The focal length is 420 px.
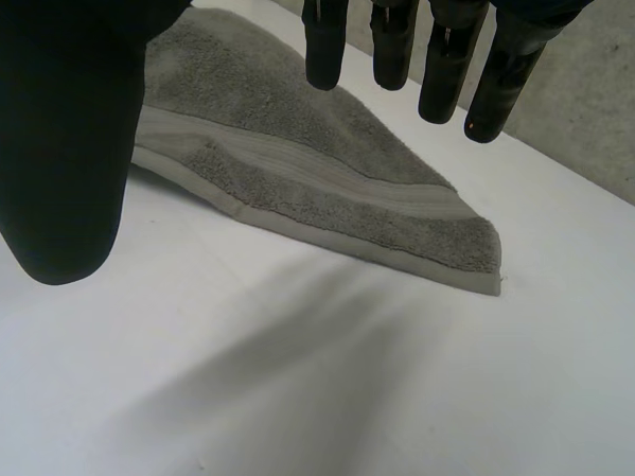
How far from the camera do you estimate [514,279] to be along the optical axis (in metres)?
0.337

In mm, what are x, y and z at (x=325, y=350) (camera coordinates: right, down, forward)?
(5, 61, 228)

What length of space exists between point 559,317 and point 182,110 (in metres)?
0.342

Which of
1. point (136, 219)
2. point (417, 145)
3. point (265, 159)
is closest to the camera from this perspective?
point (136, 219)

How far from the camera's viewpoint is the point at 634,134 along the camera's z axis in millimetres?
541

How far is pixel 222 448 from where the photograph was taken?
175 mm

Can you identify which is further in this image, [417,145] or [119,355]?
[417,145]

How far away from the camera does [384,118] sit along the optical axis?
52.6 cm

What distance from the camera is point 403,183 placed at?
376 mm

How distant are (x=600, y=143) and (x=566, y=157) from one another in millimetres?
44

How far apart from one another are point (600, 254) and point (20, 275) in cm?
48.0

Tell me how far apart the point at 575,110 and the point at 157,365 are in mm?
622

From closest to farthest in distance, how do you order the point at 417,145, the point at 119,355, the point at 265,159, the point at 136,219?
the point at 119,355
the point at 136,219
the point at 265,159
the point at 417,145

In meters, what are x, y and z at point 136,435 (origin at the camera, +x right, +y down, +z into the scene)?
(-0.075, 0.081, 0.170)

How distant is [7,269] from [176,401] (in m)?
0.113

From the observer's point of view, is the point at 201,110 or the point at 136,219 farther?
the point at 201,110

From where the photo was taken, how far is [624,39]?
518 mm

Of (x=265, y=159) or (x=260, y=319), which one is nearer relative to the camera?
(x=260, y=319)

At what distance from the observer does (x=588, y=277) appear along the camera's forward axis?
375mm

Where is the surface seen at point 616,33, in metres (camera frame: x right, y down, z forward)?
(0.373, -0.256, 0.522)

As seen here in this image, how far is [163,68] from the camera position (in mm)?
371

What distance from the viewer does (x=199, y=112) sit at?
13.85 inches

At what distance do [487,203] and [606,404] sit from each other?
0.219 m
